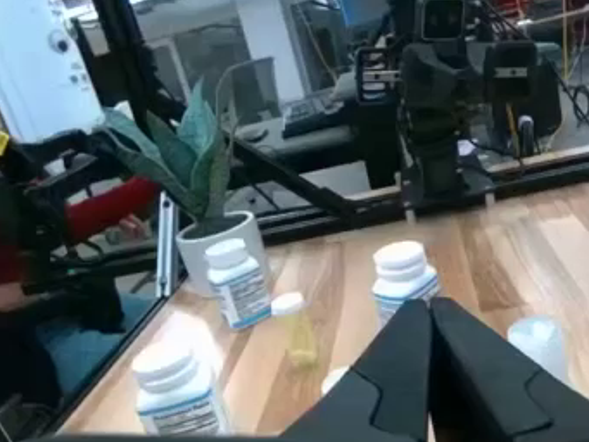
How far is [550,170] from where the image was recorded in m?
0.681

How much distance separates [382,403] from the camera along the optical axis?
2.54 inches

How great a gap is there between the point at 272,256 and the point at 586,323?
0.389 meters

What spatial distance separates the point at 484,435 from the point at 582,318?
1.242 feet

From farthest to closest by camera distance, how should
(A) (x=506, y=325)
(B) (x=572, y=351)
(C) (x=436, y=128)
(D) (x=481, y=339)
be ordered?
1. (C) (x=436, y=128)
2. (A) (x=506, y=325)
3. (B) (x=572, y=351)
4. (D) (x=481, y=339)

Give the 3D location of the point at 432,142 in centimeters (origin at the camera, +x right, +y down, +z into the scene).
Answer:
(16.9, -9.6, 67.3)

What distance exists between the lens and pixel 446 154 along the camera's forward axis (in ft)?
2.203

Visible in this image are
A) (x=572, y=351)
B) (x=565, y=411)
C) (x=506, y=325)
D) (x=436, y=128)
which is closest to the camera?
(x=565, y=411)

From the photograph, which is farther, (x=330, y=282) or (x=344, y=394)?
(x=330, y=282)

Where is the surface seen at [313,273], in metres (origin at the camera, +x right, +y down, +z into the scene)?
(0.022, 0.056, 0.606)

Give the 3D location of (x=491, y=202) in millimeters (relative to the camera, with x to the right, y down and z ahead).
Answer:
(235, -22, 650)

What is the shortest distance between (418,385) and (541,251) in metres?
0.486

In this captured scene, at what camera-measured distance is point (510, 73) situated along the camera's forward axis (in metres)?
0.537

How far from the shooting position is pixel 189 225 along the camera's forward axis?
2.307 ft

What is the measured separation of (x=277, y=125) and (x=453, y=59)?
0.556 meters

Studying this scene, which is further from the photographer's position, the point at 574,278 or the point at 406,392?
the point at 574,278

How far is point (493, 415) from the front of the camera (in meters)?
0.062

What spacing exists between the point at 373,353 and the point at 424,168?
0.626 m

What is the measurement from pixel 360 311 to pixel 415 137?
268mm

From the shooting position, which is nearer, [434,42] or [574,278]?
[574,278]

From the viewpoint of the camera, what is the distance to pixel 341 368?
419 mm

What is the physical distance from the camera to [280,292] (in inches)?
23.10

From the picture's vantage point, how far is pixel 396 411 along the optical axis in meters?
0.062
